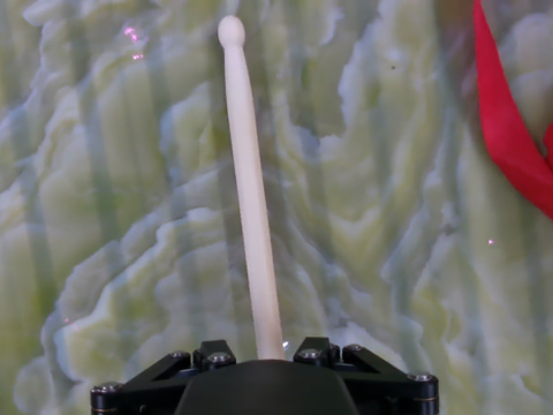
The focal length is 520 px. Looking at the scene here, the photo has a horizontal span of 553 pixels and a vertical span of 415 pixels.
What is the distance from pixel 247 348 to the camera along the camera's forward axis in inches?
11.90

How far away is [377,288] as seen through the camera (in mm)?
305

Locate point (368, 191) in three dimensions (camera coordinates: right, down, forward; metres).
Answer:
(0.053, -0.009, 0.303)

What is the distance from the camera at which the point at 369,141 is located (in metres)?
0.301

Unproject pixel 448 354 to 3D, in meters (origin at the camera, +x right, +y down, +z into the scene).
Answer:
(0.102, 0.087, 0.309)

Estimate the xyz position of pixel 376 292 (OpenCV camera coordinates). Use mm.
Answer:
(58, 50, 305)

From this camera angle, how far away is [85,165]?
29.3cm

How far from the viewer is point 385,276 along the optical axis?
12.01 inches

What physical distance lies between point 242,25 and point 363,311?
177mm

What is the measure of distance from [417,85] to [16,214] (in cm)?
23.9

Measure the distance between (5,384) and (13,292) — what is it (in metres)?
0.054

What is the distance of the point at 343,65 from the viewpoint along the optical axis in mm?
298

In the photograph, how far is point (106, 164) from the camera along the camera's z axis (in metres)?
0.294

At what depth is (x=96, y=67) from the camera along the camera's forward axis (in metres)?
0.292

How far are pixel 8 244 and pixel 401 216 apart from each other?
0.225 metres

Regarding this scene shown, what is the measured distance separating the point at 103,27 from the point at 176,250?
0.431ft

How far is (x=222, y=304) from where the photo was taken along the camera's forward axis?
0.986ft

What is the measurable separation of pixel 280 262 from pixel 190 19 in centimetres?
14.7
